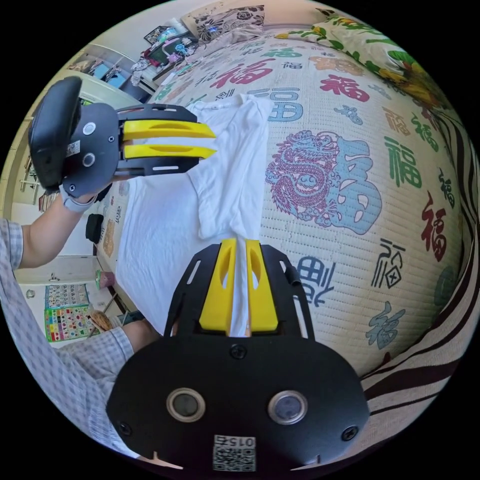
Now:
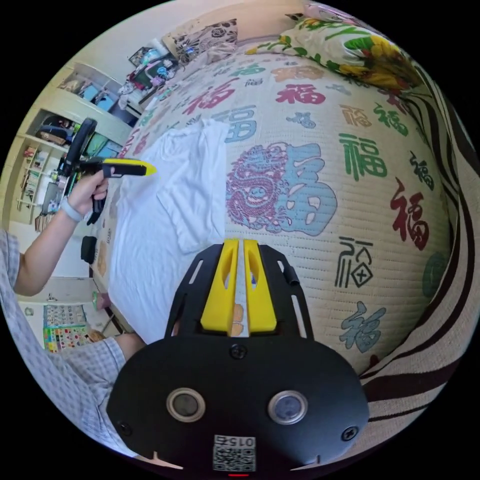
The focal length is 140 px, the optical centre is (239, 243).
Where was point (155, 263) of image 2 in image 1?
[176, 246]
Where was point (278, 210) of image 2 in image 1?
[329, 203]
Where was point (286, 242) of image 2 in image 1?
[334, 238]
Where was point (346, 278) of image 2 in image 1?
[380, 278]
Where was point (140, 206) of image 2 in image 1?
[158, 182]
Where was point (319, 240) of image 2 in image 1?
[364, 239]
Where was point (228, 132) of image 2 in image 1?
[271, 110]
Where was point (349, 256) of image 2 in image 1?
[386, 258]
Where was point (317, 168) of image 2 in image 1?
[366, 166]
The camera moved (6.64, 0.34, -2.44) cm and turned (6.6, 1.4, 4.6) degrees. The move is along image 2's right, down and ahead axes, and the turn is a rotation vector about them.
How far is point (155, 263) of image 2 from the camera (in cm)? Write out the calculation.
Same point in image 1: (176, 246)
Lens distortion: too large to triangulate
Estimated depth ≈ 32.4 cm
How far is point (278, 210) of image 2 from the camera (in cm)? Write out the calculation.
Same point in image 1: (329, 203)
Lens distortion: too large to triangulate
Estimated depth ≈ 22.2 cm
